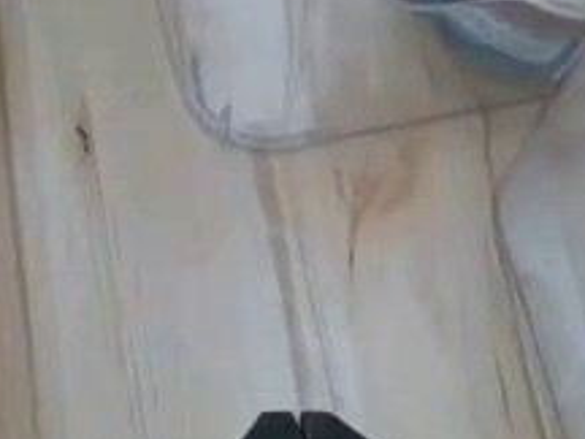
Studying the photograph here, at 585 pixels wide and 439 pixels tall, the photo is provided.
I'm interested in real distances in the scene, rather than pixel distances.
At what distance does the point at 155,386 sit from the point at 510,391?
109 mm

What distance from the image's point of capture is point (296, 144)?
0.964 ft

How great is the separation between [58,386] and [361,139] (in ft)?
0.41

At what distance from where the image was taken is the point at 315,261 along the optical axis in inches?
11.04

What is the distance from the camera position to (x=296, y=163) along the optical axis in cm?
29.1

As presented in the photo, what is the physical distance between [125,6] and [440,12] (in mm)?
105

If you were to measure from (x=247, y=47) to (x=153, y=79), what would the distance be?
0.113 feet

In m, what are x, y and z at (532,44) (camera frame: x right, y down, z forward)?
(0.074, -0.054, 0.287)

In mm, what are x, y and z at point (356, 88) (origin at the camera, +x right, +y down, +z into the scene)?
(20, -44, 304)

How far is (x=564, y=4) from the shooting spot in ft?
0.88

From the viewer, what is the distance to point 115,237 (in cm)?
27.5

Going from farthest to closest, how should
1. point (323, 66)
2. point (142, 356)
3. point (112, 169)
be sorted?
point (323, 66), point (112, 169), point (142, 356)

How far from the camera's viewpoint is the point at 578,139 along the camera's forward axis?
0.31 metres

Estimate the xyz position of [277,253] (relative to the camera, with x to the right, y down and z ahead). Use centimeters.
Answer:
(-0.5, 1.1, 28.0)

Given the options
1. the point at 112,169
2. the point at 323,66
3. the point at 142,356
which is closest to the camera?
the point at 142,356

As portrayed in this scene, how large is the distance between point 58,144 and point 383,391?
0.425ft

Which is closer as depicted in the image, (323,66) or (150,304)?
(150,304)

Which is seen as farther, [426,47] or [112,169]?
[426,47]

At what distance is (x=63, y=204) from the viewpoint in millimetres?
276

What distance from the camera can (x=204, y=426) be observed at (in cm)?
25.7

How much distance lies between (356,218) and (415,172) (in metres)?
0.03

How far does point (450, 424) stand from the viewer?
267mm
